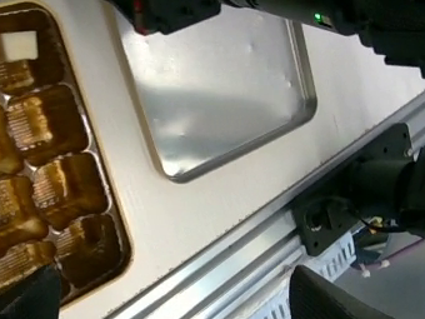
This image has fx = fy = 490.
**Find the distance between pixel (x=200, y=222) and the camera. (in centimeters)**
Roughly 43.1 centimeters.

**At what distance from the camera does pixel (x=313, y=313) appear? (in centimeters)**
Roughly 12.4 centimeters.

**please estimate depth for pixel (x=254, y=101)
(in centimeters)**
Roughly 46.2 centimeters.

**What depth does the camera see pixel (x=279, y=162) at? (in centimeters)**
Roughly 48.7 centimeters.

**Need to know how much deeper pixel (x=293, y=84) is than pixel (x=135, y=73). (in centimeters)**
Roughly 10.6 centimeters.

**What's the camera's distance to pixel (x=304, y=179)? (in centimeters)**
Roughly 51.1 centimeters.

